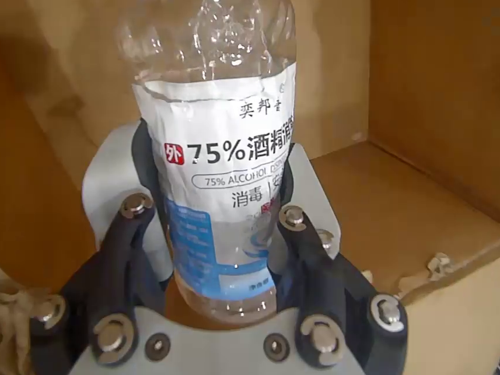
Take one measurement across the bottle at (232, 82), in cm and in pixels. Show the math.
Physical size ≈ 5.5 cm
Edges: (133, 82), (295, 82)
Size in the image = 295 − 133 = 162 px
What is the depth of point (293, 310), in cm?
6.5
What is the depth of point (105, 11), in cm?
19.7
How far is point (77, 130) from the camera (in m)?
0.227
